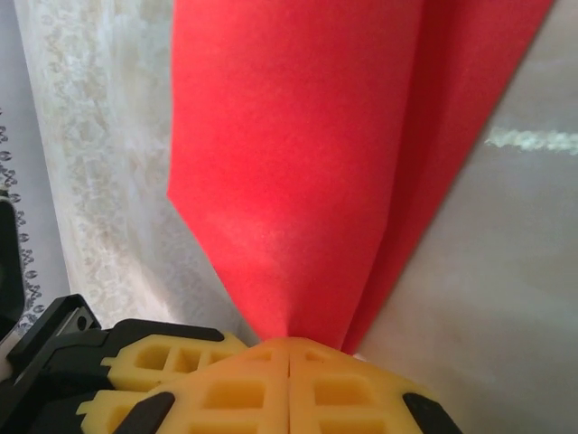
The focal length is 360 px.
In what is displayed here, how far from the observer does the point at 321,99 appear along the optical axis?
7.5cm

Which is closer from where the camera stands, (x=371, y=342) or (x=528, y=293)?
(x=528, y=293)

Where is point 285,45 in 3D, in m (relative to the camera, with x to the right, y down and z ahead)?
(-0.001, -0.039, 0.078)

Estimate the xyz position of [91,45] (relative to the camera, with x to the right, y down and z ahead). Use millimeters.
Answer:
(-126, -111, 223)

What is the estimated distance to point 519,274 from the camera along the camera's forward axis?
0.203ft

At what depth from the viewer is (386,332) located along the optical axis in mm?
83

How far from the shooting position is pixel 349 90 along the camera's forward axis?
7.1 centimetres

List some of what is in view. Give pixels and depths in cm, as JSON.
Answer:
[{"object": "paper", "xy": [307, 180], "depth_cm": 8.2}]

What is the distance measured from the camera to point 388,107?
6.8 cm

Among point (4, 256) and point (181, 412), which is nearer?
point (181, 412)

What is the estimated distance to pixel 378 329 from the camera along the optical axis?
84mm

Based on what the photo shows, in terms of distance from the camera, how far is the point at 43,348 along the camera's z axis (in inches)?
4.62

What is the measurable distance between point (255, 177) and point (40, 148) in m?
0.521

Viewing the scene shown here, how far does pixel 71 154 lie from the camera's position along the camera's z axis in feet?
1.087

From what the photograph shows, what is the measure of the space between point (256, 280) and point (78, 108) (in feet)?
0.867

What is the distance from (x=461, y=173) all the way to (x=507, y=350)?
3.4 centimetres

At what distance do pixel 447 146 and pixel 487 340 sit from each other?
0.038 meters
